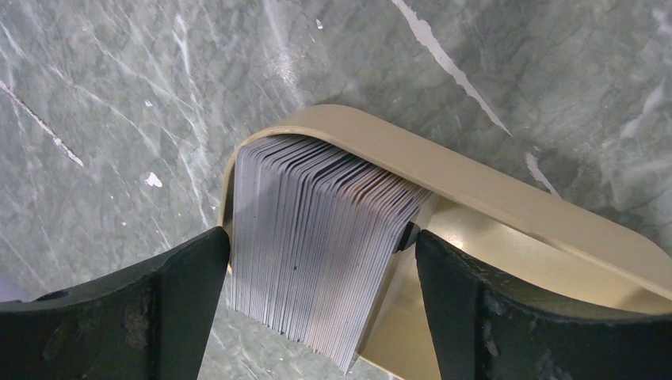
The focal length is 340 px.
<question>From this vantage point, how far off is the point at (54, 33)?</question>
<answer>7.6in.</answer>
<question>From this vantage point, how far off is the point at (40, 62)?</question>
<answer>8.2in.</answer>
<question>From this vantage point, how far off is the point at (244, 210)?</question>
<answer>4.9in.</answer>
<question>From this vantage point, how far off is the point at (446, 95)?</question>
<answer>5.4in.</answer>
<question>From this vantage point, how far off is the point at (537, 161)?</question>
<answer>5.4in.</answer>
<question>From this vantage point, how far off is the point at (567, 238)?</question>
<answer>4.1in.</answer>
